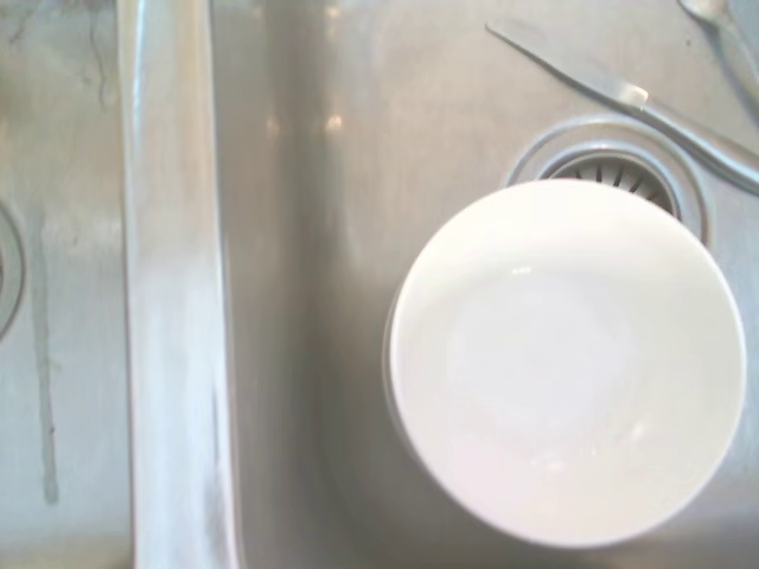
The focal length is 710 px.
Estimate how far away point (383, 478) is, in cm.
42.8
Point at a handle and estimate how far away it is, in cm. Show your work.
Position in the image: (728, 159)
Edges: (695, 156), (709, 130)
Size in pixels = sqrt((709 - 695)**2 + (156 - 130)**2) = 30 px
True size ~ 1.8 cm
Distance from the camera = focal length * true size / size in pixels = 710 * 1.8 / 30 = 42.6 cm
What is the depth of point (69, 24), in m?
0.44
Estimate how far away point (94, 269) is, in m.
0.43
